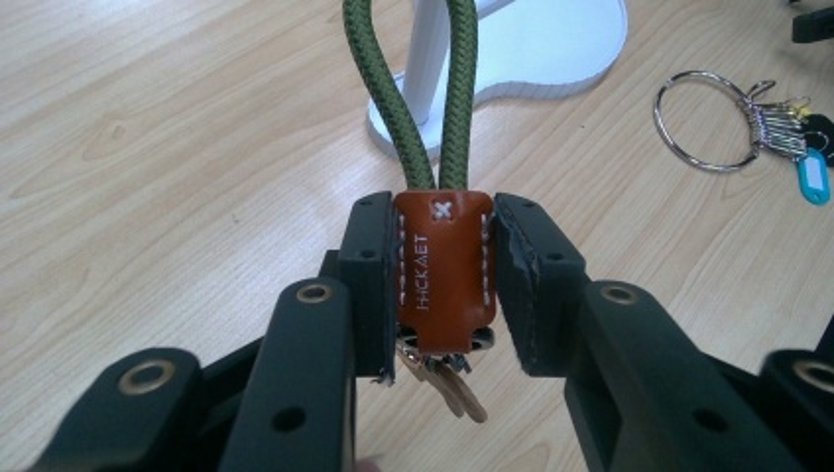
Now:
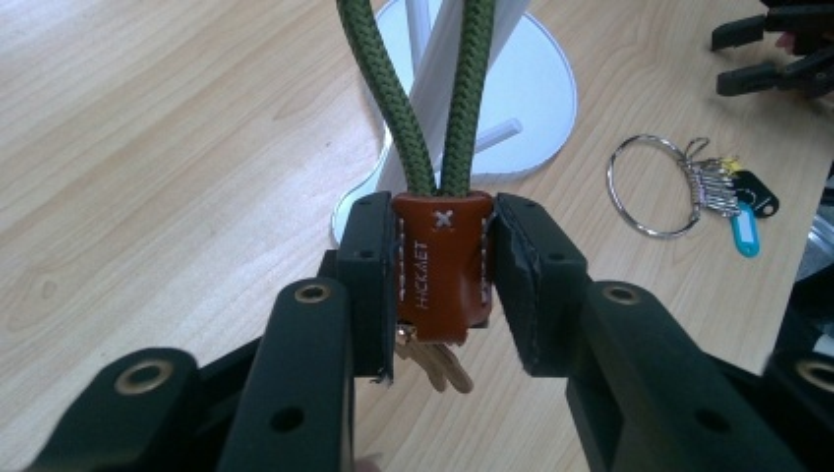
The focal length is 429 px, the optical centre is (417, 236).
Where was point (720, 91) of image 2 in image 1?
[795, 38]
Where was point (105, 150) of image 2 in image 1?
[181, 31]
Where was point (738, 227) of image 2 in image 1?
[805, 172]
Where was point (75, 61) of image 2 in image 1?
out of view
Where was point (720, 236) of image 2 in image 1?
[783, 179]
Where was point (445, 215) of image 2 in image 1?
moved
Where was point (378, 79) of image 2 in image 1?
moved
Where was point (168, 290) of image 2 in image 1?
[216, 147]
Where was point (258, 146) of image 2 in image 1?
[311, 42]
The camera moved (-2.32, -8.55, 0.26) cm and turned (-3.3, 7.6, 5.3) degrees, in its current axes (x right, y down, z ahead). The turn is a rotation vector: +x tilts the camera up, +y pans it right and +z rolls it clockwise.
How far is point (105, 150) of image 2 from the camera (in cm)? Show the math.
Match in image 1: (181, 31)
Lens distortion: small
Corrected for the turn = (181, 31) rotated by (3.3, -7.6, -5.3) degrees = (69, 7)
Disparity in y = 7 − 150 = -143 px
Pixels from centre = 7 − 236 = -229 px
Depth = (focal length × move down − pixels from centre × move ahead) ÷ disparity = (429 × (-8.55) − (-229) × 0.26) ÷ (-143) = (-3667.95 − (-59.54)) ÷ (-143) = -3608.41 ÷ (-143) = 25.2 cm
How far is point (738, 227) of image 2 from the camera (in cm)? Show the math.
Match in image 1: (805, 172)
Lens distortion: small
Corrected for the turn = (805, 172) rotated by (3.3, -7.6, -5.3) degrees = (708, 124)
Disparity in y = 124 − 227 = -103 px
Pixels from centre = 124 − 236 = -112 px
Depth = (focal length × move down − pixels from centre × move ahead) ÷ disparity = (429 × (-8.55) − (-112) × 0.26) ÷ (-103) = (-3667.95 − (-29.12)) ÷ (-103) = -3638.83 ÷ (-103) = 35.3 cm
